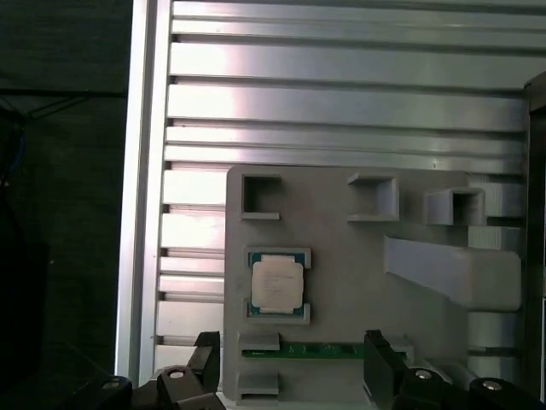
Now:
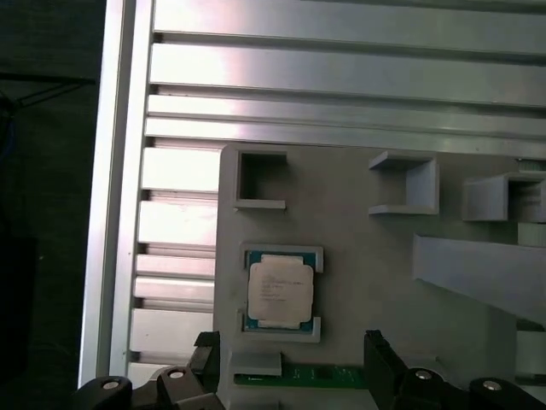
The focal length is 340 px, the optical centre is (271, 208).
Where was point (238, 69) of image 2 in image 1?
[241, 105]
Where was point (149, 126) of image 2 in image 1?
[168, 153]
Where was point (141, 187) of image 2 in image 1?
[162, 202]
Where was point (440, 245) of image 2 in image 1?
[401, 245]
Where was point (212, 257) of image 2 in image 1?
[222, 258]
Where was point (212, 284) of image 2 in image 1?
[222, 279]
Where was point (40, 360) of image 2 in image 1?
[53, 359]
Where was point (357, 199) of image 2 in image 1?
[337, 209]
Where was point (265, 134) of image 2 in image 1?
[263, 157]
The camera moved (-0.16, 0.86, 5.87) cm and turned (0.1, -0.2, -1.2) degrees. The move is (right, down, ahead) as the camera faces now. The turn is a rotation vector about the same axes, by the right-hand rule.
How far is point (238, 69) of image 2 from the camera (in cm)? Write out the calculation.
In image 1: (241, 105)
Lens distortion: small
Corrected for the turn = (241, 105) rotated by (-0.1, 0.2, 1.2) degrees = (244, 105)
Shift in y = 105 − 69 = 36 px
Pixels from centre = 105 − 208 = -103 px
Depth = (focal length × move down − pixels from centre × move ahead) ÷ shift = (340 × 0.86 − (-103) × 5.87) ÷ 36 = (292.4 − (-604.61)) ÷ 36 = 897.01 ÷ 36 = 24.9 cm
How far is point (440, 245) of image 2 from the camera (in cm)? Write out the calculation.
In image 1: (401, 245)
Lens distortion: small
Corrected for the turn = (401, 245) rotated by (-0.1, 0.2, 1.2) degrees = (402, 248)
Shift in x = 402 − 440 = -38 px
Pixels from centre = 402 − 271 = 131 px
Depth = (focal length × move right − pixels from centre × move ahead) ÷ shift = (340 × (-0.16) − 131 × 5.87) ÷ (-38) = (-54.4 − 768.97) ÷ (-38) = -823.37 ÷ (-38) = 21.7 cm
